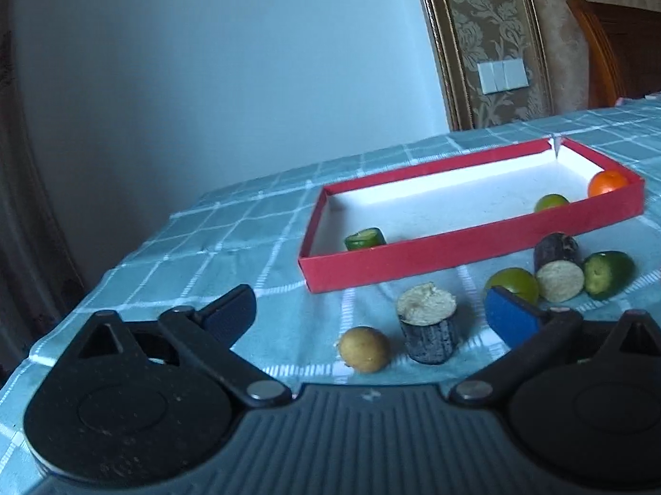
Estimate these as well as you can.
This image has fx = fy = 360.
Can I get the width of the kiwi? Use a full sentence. The real-world width of the kiwi is close to 2.8 cm.
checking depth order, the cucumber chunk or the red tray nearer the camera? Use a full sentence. Of the cucumber chunk and the red tray, nearest the camera position is the cucumber chunk.
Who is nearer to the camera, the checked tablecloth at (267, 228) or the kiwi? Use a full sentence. From the camera's viewpoint, the closer of the checked tablecloth and the kiwi is the kiwi.
